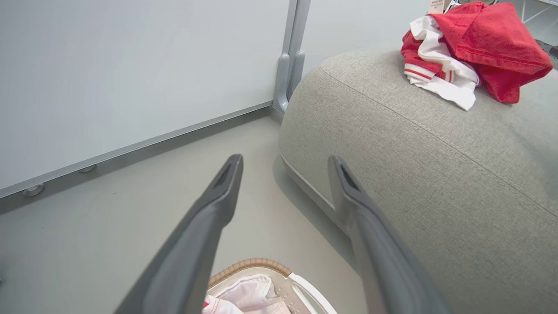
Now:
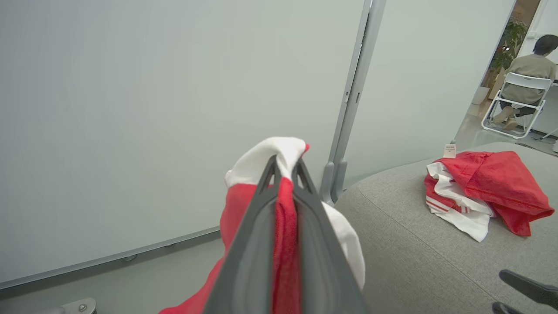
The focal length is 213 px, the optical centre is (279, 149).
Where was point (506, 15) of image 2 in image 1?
out of view
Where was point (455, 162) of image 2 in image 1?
[446, 14]
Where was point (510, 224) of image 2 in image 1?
[496, 92]
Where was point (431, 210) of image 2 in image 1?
[411, 80]
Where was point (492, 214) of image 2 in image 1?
[478, 82]
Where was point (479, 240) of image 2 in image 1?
[467, 108]
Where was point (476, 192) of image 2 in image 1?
[468, 51]
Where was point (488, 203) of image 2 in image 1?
[476, 68]
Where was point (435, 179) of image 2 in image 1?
[418, 42]
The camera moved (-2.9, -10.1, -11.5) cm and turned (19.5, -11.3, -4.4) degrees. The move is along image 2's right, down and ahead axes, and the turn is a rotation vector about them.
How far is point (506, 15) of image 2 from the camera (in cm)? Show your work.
Same point in image 1: out of view, so can't triangulate
Depth ≈ 98.0 cm
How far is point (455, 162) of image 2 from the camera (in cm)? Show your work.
Same point in image 1: (446, 14)
Lens distortion: too large to triangulate
Depth ≈ 40.6 cm
